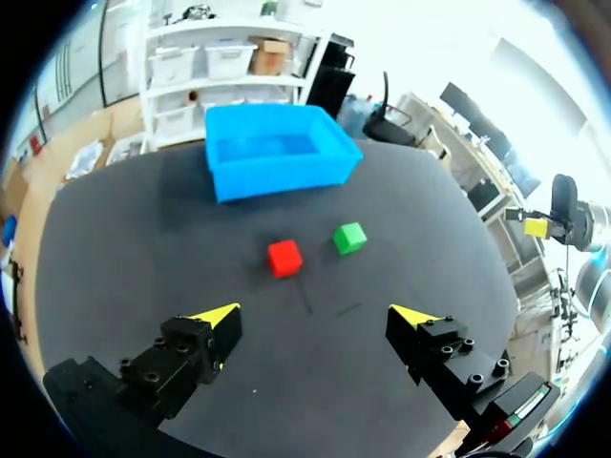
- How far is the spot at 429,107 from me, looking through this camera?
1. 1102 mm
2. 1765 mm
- 2. 1765 mm
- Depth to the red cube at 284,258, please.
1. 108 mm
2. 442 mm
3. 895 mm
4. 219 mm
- 4. 219 mm
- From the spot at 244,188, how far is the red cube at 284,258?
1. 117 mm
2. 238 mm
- 1. 117 mm
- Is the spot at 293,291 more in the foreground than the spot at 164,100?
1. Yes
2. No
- 1. Yes
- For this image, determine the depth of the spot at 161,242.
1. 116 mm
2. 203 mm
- 2. 203 mm
